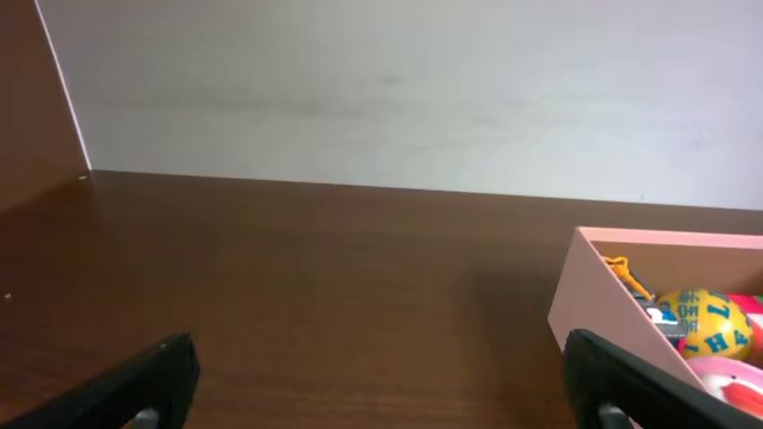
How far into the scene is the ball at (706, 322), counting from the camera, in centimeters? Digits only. 28.8
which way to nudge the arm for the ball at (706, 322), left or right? right
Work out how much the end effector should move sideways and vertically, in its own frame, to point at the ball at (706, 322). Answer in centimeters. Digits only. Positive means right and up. [24.4, -12.7]
